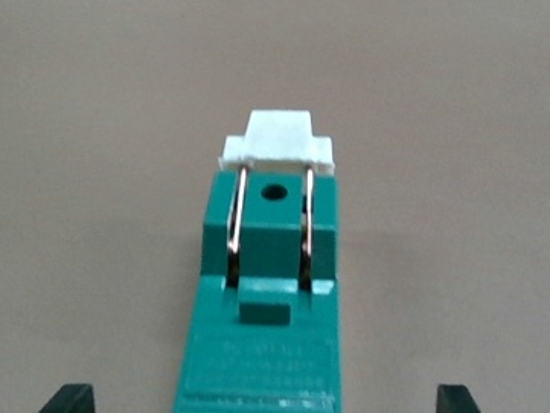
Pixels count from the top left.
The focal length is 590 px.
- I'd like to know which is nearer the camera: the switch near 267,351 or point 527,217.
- The switch near 267,351
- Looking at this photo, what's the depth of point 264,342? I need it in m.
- 0.166 metres
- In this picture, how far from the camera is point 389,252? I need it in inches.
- 9.3 inches
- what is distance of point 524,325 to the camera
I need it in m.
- 0.208 metres
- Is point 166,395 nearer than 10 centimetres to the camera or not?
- No
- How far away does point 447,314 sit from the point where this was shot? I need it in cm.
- 21.2 centimetres
